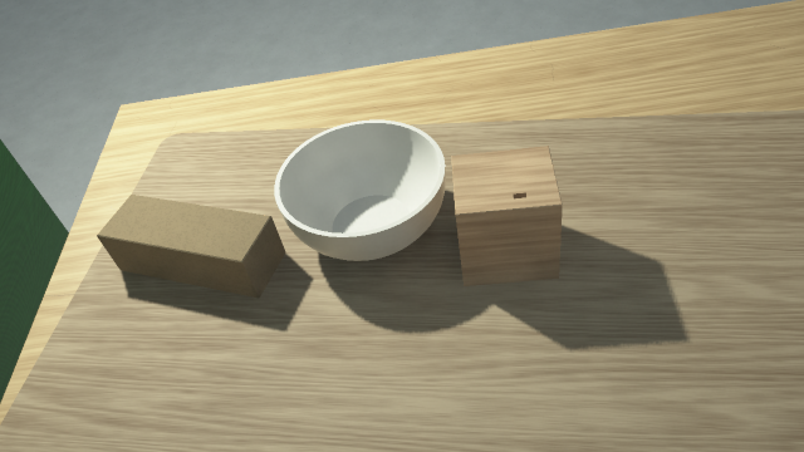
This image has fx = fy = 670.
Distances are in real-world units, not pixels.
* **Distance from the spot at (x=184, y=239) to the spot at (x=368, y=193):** 148 mm
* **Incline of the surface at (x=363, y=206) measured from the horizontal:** 0°
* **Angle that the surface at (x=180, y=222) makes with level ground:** 0°
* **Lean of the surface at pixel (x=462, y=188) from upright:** 90°
